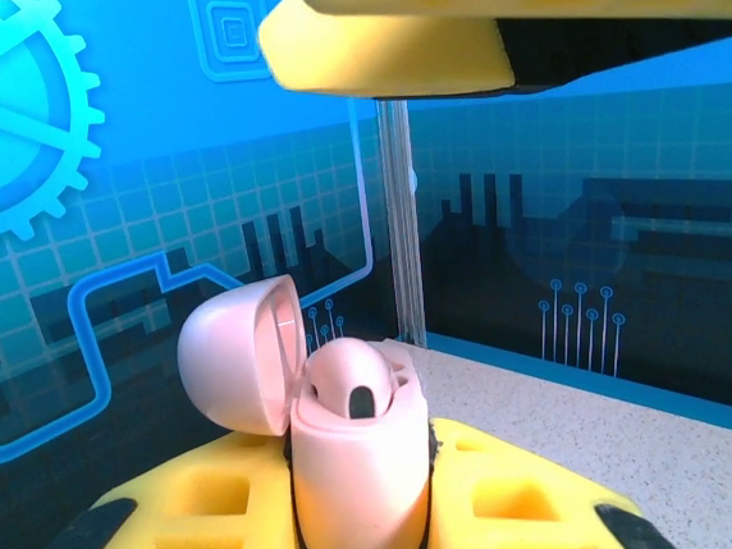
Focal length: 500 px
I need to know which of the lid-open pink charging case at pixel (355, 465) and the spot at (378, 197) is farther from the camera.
the spot at (378, 197)

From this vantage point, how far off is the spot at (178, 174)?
approx. 589 mm

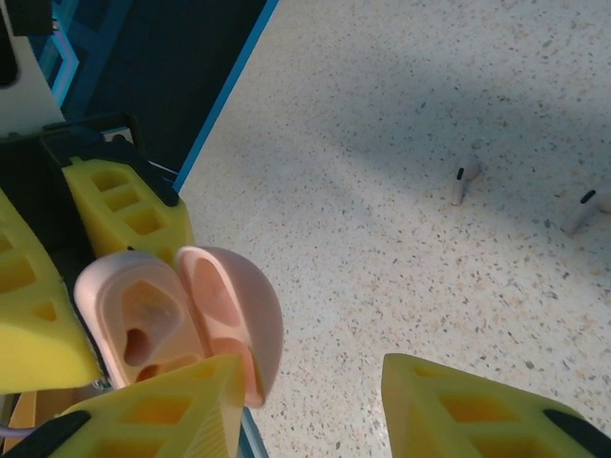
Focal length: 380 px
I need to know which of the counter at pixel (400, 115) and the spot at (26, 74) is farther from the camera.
the counter at pixel (400, 115)

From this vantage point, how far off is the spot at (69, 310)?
approx. 89 mm

